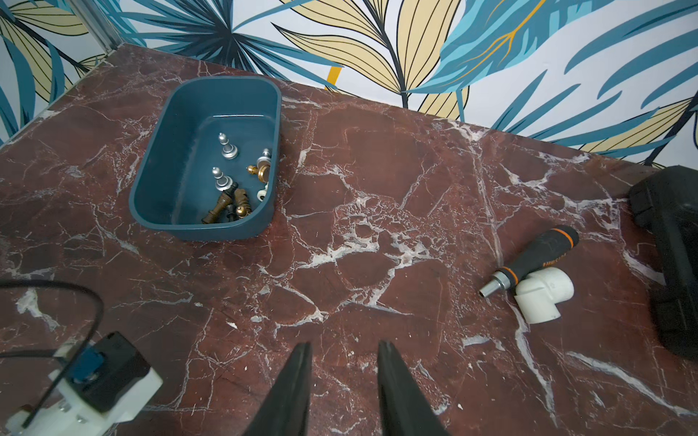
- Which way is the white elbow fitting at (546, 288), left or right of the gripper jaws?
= right
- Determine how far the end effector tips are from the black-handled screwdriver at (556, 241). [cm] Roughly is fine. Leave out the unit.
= 35
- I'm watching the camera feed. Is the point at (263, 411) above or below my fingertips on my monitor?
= Below.
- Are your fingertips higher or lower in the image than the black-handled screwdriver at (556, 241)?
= Lower.
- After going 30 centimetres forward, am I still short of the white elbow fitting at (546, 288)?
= No.
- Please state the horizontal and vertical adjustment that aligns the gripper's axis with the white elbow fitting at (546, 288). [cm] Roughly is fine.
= 24 to the right and 11 down
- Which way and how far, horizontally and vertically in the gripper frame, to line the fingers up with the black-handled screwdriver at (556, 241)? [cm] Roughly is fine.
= 27 to the right and 8 down
